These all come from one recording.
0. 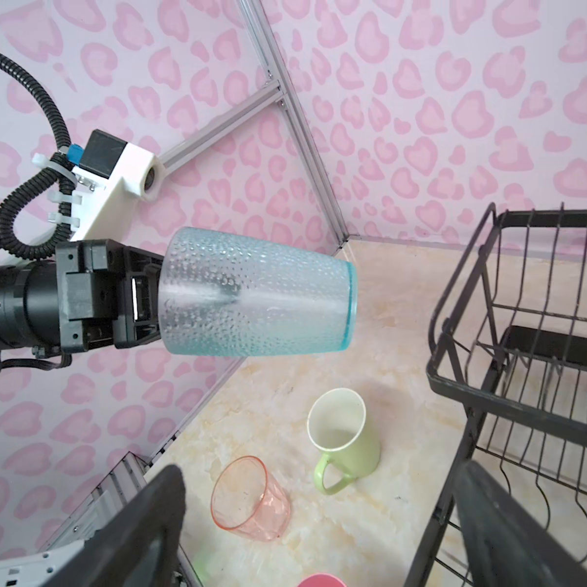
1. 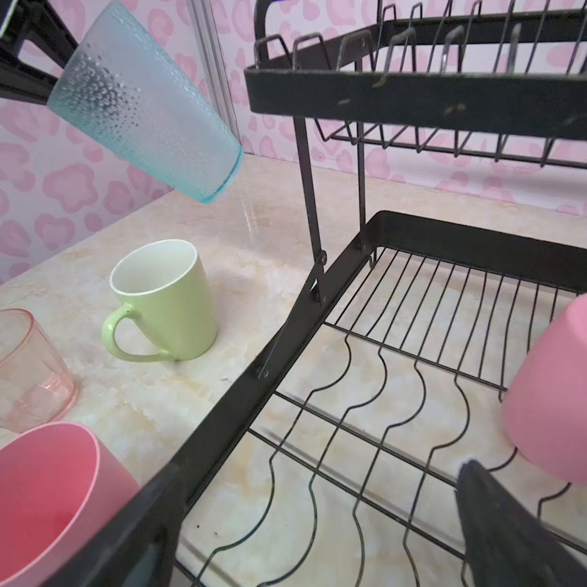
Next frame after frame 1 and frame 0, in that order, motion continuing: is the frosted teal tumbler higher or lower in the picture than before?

lower

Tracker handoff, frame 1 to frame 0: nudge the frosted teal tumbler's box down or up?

down

